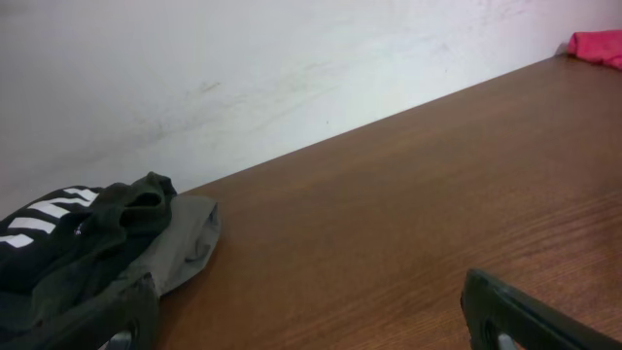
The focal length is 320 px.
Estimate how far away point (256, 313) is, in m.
0.316
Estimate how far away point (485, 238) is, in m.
0.313
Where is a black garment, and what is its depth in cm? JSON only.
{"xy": [74, 237], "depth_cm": 31.5}
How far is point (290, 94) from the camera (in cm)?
58.9
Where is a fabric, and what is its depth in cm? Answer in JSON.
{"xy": [173, 259], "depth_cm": 35.0}
